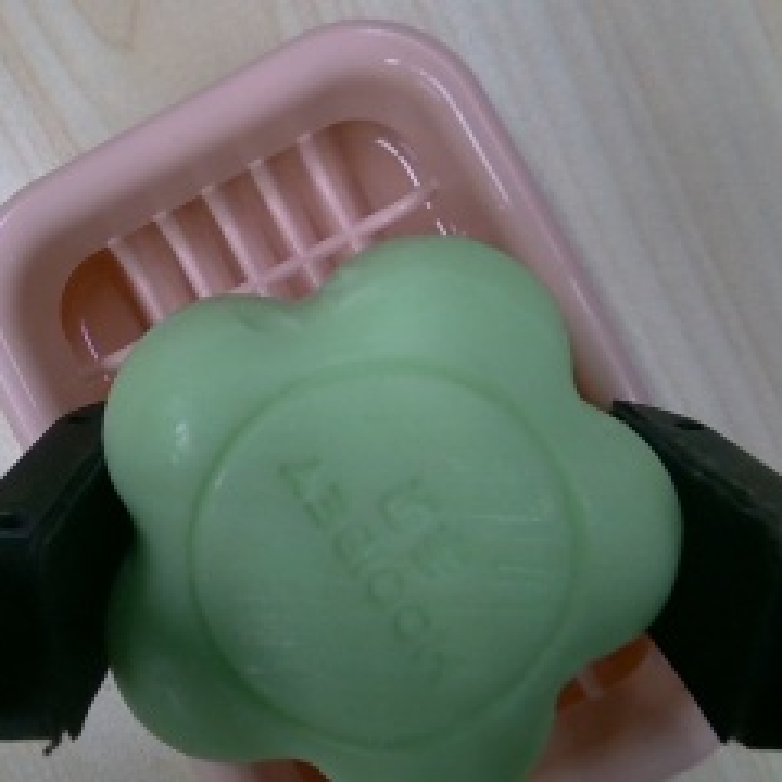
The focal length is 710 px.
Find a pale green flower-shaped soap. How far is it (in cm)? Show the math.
Position in the image: (405, 549)
Edge pixels: (131, 509), (676, 509)
Span in the image = 676 - 131 = 545 px
Physical span ≈ 5.7 cm
Distance = focal length * physical span / span in the image = 710 * 5.7 / 545 = 7.4 cm
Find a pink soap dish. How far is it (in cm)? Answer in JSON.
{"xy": [343, 151], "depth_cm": 11.5}
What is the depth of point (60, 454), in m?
0.080
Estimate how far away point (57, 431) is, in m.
0.096
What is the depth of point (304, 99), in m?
0.103
